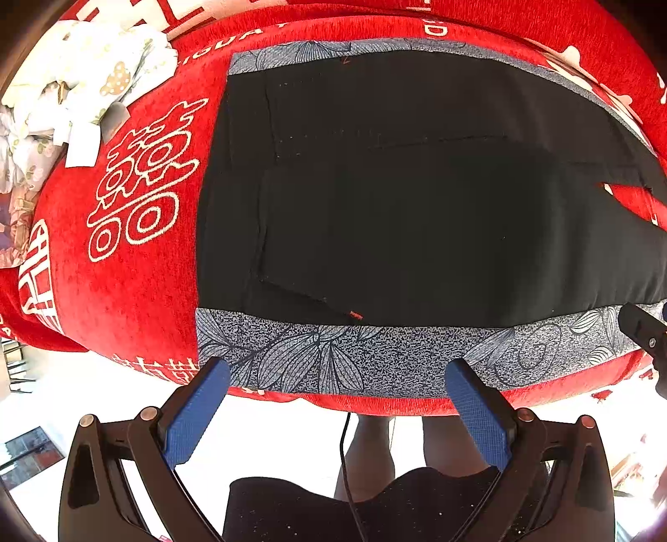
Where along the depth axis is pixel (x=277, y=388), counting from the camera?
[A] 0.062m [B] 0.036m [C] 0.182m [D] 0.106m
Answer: C
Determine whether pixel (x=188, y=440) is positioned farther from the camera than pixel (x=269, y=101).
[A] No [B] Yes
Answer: A
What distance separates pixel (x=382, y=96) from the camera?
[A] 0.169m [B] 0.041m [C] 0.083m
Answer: A
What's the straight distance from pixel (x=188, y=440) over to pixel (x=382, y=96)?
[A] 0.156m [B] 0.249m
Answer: B
